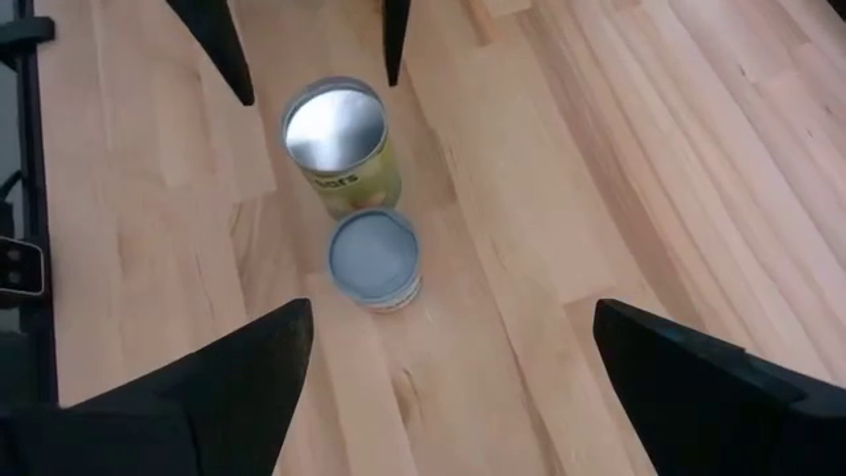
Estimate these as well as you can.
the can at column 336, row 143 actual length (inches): 3.4
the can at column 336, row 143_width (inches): 2.3
